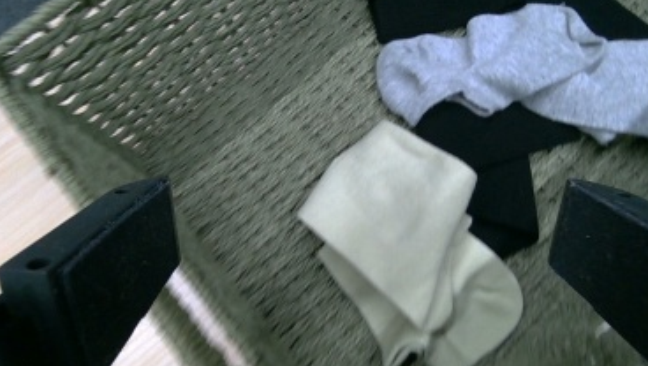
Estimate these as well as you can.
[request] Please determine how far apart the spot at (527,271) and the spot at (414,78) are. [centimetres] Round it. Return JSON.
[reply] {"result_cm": 14}
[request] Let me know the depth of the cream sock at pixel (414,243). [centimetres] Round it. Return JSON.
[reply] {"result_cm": 20}
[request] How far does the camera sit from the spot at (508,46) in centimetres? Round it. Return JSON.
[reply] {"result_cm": 25}
